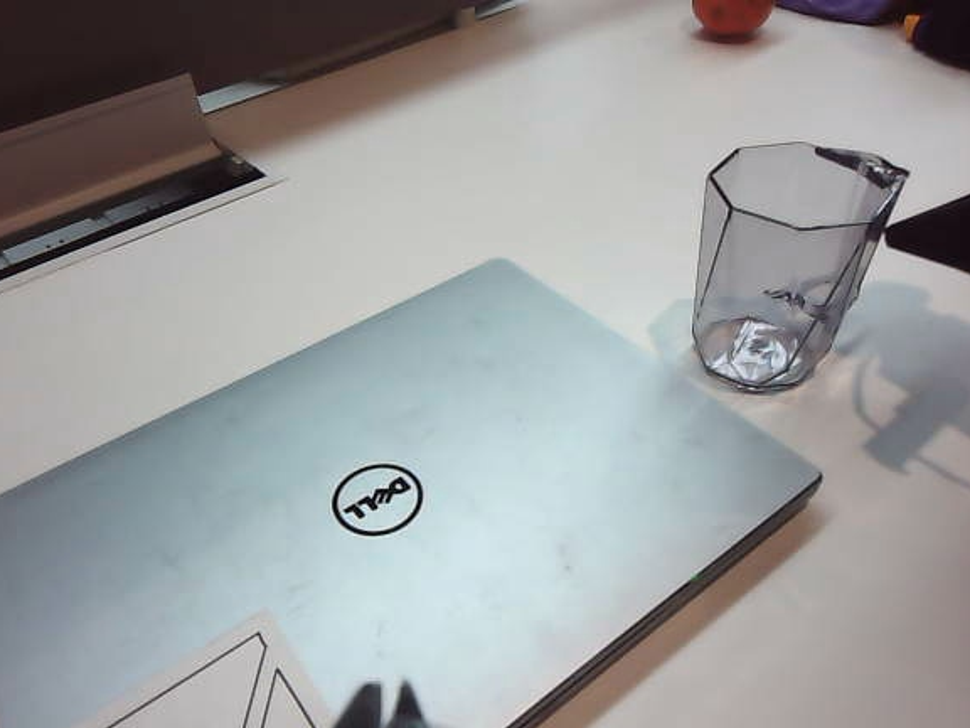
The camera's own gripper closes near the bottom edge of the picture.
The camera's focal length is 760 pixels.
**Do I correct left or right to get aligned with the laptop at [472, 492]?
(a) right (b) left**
a

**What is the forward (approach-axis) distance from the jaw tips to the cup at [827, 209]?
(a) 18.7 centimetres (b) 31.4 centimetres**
b

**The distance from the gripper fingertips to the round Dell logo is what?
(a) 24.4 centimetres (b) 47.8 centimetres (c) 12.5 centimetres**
a

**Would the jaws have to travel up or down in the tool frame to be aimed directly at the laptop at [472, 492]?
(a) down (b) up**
a

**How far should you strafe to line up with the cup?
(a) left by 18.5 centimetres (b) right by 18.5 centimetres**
b

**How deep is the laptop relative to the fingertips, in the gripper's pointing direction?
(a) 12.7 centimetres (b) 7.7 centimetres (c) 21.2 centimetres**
c

